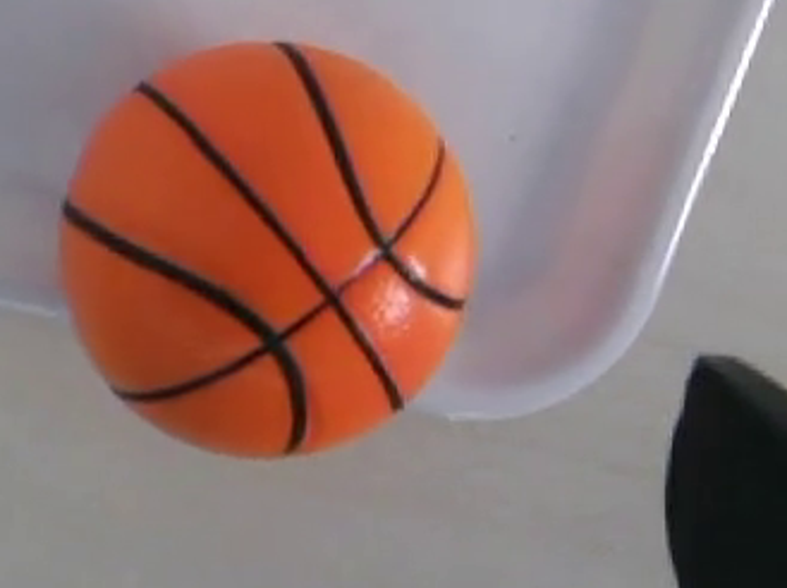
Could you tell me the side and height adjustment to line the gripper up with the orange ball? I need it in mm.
left by 2 millimetres; up by 8 millimetres

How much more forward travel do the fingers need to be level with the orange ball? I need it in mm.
28 millimetres

